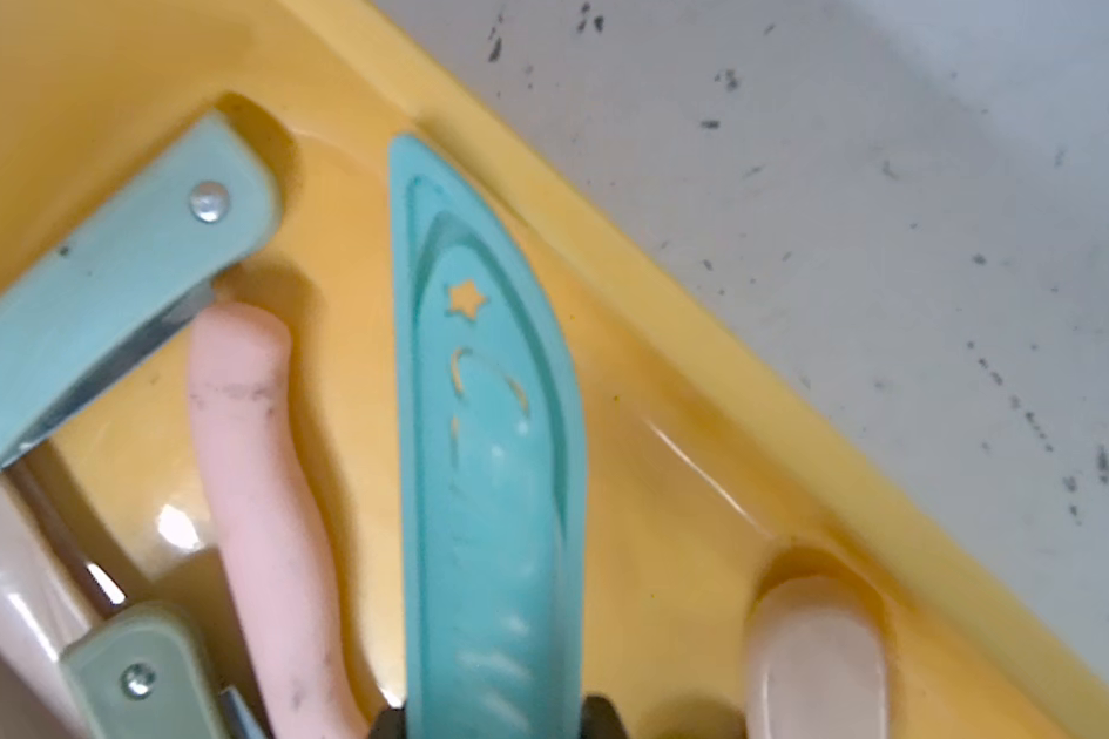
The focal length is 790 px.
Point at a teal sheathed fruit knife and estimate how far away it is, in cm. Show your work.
Location: (479, 442)
Opposite edges: (404, 581), (582, 576)
Apparent size = √((582 - 404)² + (581 - 576)²) = 178 px
Actual size ≈ 1.9 cm
Distance = focal length × actual size / apparent size = 790 × 1.9 / 178 = 8.4 cm
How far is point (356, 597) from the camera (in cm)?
14.7
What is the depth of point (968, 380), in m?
0.135
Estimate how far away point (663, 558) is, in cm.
14.2
